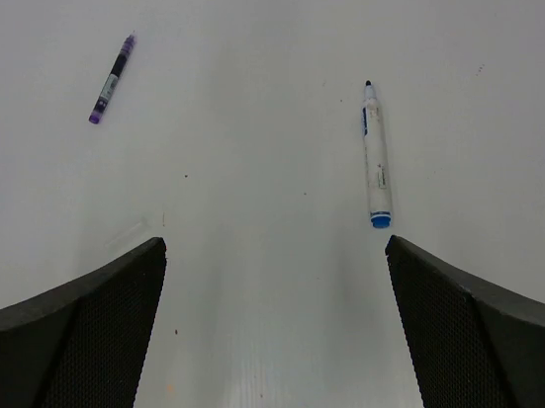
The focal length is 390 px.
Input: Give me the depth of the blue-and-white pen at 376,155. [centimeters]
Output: 32.4 cm.
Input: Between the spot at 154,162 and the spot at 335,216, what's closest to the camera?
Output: The spot at 335,216.
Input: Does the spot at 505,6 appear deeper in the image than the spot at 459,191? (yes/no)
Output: Yes.
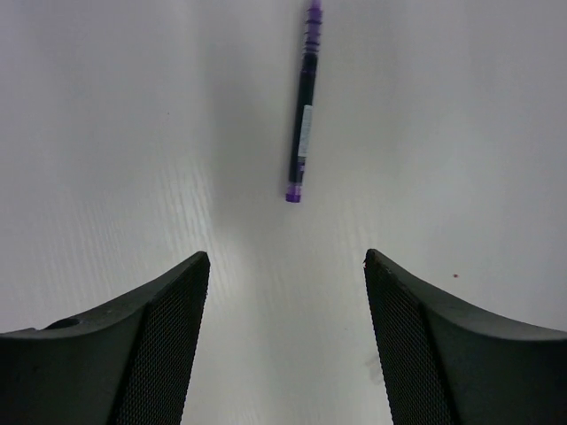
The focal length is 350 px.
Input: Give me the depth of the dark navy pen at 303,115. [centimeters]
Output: 20.3 cm.
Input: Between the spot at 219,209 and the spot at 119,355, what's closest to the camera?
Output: The spot at 119,355.
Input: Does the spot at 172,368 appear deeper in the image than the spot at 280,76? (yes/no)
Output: No.
